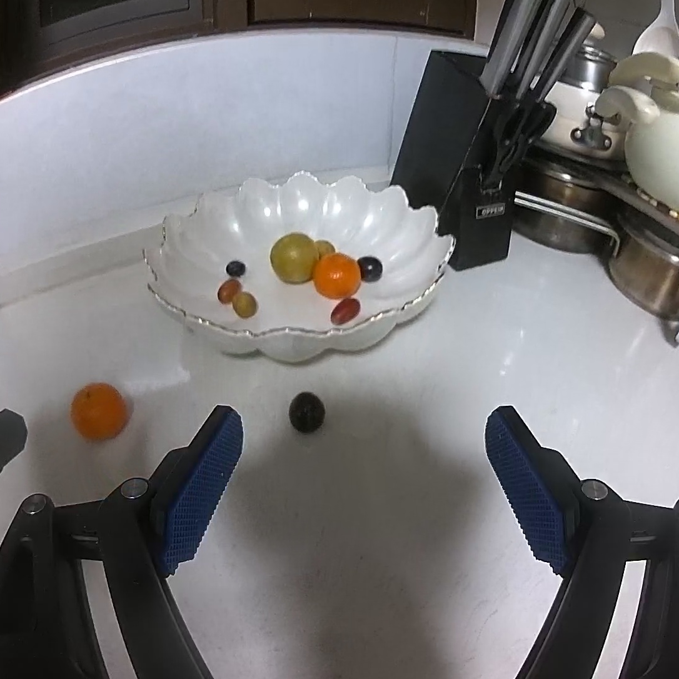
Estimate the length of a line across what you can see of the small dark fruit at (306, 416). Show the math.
Actual span: about 3.0 cm
Edge pixels: (306, 391), (306, 434)
Span in the image = 434 - 391 = 43 px
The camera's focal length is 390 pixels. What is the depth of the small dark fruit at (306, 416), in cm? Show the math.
Depth = focal length * actual span / span in the image = 390 * 3.0 / 43 = 27.2 cm
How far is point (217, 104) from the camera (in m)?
0.375
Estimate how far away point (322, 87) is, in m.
0.418
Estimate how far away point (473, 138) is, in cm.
33.0
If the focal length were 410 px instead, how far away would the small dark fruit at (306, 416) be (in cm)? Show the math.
Depth = focal length * actual span / span in the image = 410 * 3.0 / 43 = 28.6 cm
